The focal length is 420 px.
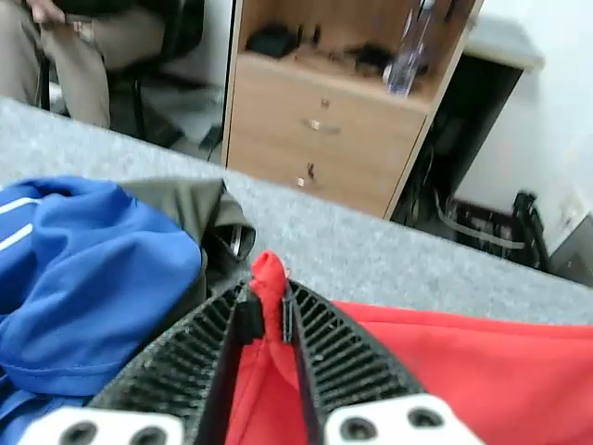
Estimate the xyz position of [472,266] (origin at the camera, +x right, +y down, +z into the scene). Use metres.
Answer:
(0.174, 0.046, 0.392)

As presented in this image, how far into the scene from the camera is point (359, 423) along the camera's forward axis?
2.89 inches

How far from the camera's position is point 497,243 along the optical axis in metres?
1.334

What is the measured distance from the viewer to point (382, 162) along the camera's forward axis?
3.463 feet

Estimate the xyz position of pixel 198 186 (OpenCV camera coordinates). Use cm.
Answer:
(-7.7, -2.7, 37.6)

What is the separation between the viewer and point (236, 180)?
0.476 metres

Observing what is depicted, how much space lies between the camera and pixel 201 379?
0.288ft

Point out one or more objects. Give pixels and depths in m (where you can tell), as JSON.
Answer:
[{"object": "wooden cabinet", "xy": [333, 140], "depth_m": 1.060}, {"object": "blue shirt", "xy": [82, 269], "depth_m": 0.263}, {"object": "red shirt", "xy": [444, 370]}, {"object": "olive shirt", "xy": [200, 209], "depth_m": 0.359}]

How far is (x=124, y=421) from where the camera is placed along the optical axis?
0.072 metres

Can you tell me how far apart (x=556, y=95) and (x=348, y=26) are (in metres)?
0.615

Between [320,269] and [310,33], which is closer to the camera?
[320,269]

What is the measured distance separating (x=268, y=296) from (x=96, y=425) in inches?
2.35

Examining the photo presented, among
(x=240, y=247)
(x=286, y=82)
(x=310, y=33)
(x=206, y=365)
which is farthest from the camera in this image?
(x=310, y=33)

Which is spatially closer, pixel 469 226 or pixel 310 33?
pixel 310 33

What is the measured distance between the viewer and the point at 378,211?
3.742 ft

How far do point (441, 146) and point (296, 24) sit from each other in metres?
0.642

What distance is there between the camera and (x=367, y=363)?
0.091 metres

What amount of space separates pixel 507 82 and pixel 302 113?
63.2 cm
